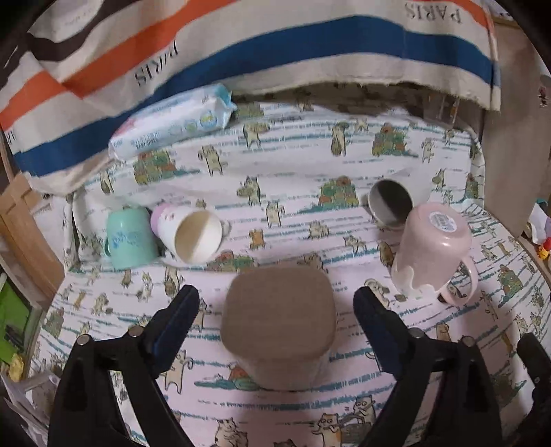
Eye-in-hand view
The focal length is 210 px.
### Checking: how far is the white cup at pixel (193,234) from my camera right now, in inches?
Approximately 12.1 inches

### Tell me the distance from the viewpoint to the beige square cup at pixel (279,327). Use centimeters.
Approximately 10.3 centimeters

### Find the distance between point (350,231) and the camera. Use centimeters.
Approximately 30.8 centimeters

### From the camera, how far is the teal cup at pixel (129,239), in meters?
Approximately 0.266 meters

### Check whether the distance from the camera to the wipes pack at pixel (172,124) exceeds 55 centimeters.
No

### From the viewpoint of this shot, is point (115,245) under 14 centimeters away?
No

